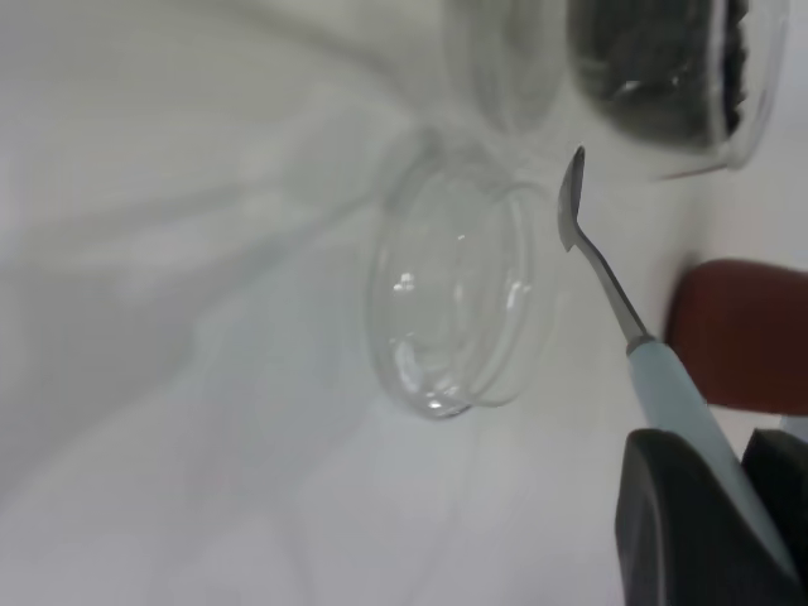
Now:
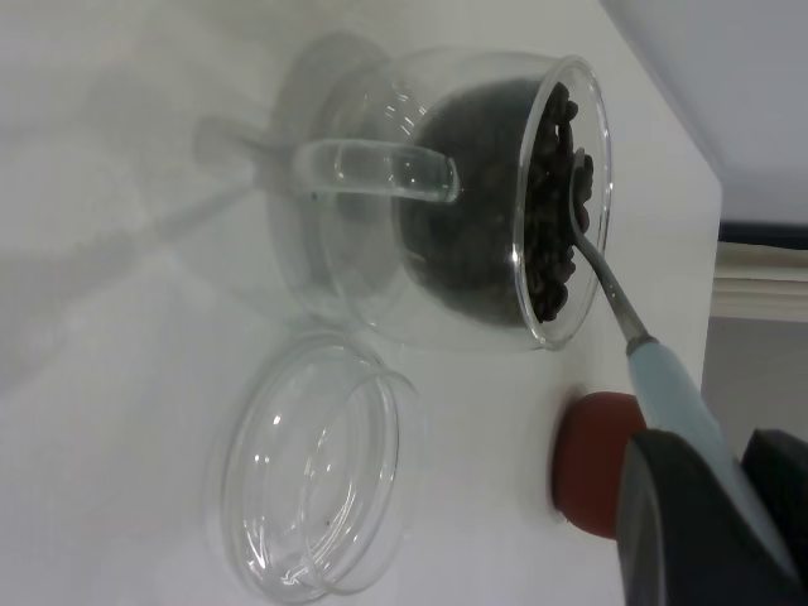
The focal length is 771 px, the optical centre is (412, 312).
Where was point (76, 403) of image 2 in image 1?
[237, 184]
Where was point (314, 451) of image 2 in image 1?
[448, 275]
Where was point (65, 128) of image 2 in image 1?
out of view
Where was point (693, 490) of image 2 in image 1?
on the gripper
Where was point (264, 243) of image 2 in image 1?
[404, 43]
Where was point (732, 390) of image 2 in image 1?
out of view
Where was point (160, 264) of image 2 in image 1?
[310, 50]
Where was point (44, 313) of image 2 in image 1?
[207, 84]
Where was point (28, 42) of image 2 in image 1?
out of view
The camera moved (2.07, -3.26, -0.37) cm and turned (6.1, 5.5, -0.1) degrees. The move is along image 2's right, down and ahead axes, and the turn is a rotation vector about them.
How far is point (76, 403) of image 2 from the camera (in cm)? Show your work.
Match in image 1: (237, 184)
Lens distortion: small
With the camera's turn undone = (237, 184) rotated by (-6.1, -5.5, 0.1) degrees = (160, 265)
Disparity in y = 265 − 403 = -138 px
Pixels from centre = 265 − 312 = -47 px
Depth = (focal length × move down − pixels from centre × move ahead) / disparity = (771 × (-3.26) − (-47) × (-0.37)) / (-138) = (-2513.46 − 17.39) / (-138) = -2530.85 / (-138) = 18.3 cm
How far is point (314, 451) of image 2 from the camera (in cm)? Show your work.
Match in image 1: (448, 275)
Lens distortion: small
With the camera's turn undone = (448, 275) rotated by (-6.1, -5.5, 0.1) degrees = (374, 357)
Disparity in y = 357 − 451 = -94 px
Pixels from centre = 357 − 312 = 45 px
Depth = (focal length × move down − pixels from centre × move ahead) / disparity = (771 × (-3.26) − 45 × (-0.37)) / (-94) = (-2513.46 − (-16.65)) / (-94) = -2496.81 / (-94) = 26.6 cm
